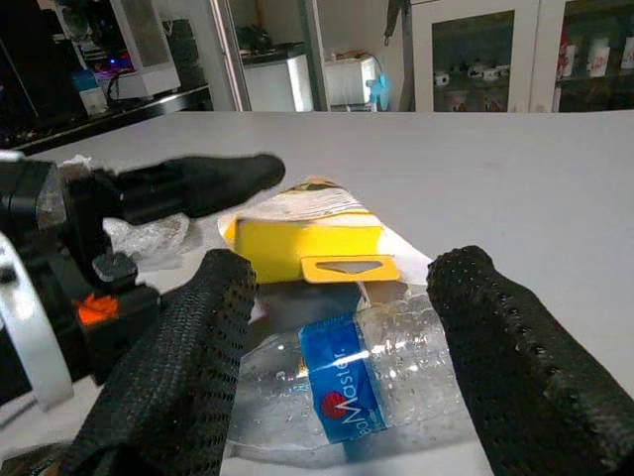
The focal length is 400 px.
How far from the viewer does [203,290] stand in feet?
0.256

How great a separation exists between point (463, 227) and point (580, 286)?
0.092m

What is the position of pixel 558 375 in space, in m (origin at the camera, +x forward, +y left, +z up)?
(0.059, -0.036, -0.021)

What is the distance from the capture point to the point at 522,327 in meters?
0.067

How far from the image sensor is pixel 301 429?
157 mm

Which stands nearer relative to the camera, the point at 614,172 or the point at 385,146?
the point at 614,172

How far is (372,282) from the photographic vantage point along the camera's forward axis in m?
0.228

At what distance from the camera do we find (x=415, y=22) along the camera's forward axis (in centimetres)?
111.8

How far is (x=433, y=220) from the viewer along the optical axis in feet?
1.031

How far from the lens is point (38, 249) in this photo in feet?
0.436

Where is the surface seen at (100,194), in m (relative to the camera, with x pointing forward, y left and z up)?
(0.157, 0.084, 0.015)

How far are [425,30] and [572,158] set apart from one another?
0.905m

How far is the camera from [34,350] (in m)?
0.113

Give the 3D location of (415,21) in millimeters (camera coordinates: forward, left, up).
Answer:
(1117, -285, 597)

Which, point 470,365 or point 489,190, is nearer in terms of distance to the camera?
point 470,365

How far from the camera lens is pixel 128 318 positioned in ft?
0.454

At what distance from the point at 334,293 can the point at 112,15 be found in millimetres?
1400

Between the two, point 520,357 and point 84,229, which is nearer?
point 520,357

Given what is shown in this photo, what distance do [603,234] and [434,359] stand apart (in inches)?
7.07

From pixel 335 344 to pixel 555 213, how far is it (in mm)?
219

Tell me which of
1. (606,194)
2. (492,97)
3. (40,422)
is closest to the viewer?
(40,422)

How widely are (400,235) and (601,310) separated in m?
0.136

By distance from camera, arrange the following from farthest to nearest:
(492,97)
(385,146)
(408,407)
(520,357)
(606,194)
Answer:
(492,97) → (385,146) → (606,194) → (408,407) → (520,357)
